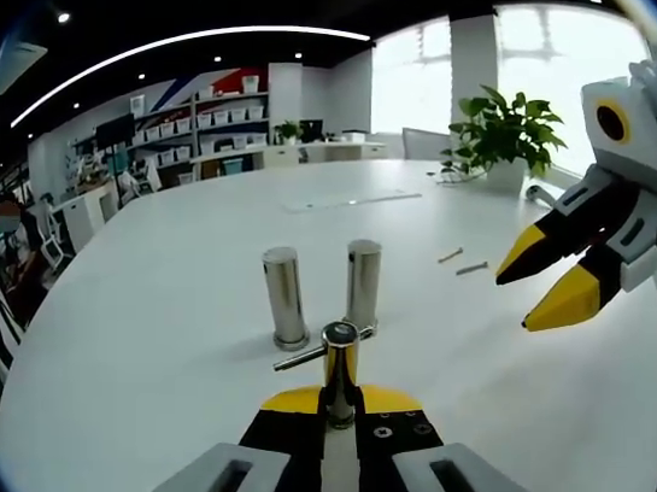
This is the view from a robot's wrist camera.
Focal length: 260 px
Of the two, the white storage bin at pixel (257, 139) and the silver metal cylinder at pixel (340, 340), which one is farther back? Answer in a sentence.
It would be the white storage bin.
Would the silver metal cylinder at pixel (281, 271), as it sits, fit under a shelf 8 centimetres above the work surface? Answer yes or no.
Yes.
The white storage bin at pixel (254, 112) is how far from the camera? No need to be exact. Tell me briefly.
Roughly 405 centimetres from the viewpoint.
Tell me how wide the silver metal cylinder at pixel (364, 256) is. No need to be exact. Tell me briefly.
About 2 centimetres.
